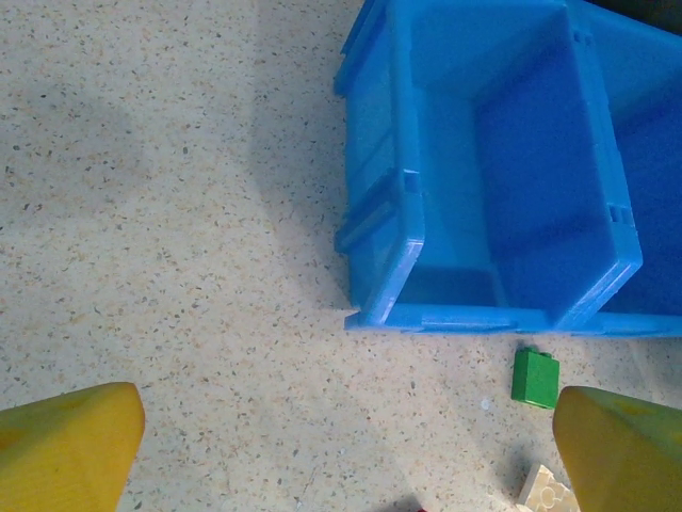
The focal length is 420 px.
the green brick at pixel (534, 377) camera range - 0.321m.
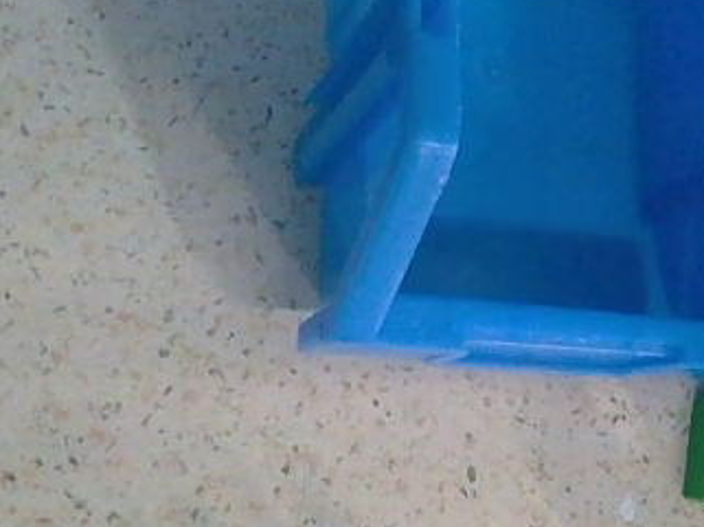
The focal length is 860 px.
point (341, 40) camera range - 0.280m.
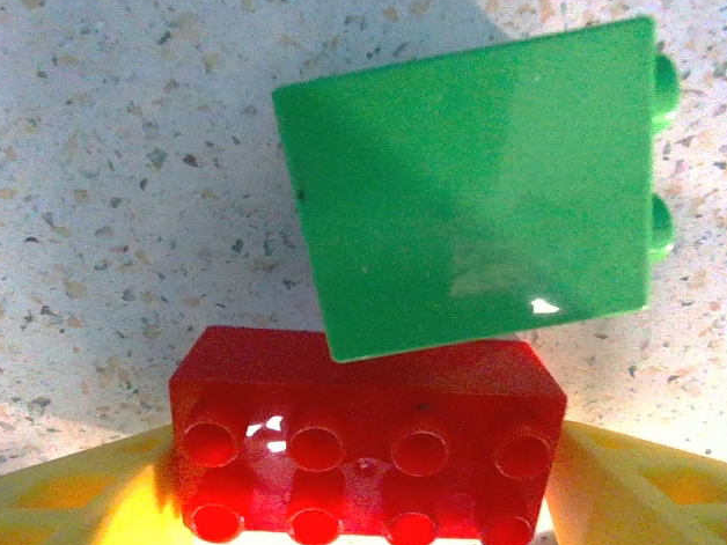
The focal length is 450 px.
the square green plastic brick at pixel (475, 186) camera range - 0.048m.
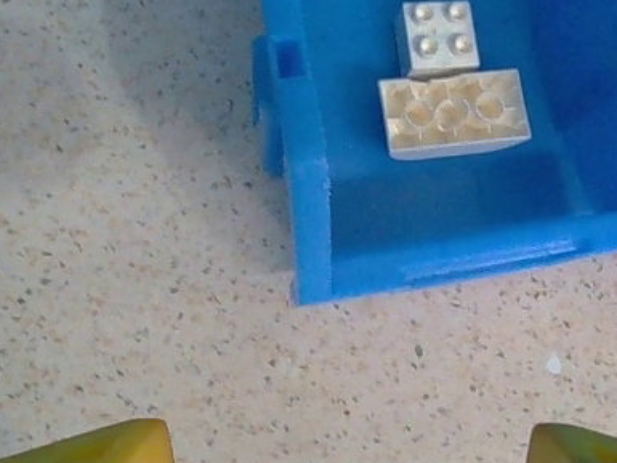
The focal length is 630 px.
point (122, 103) camera range - 0.282m.
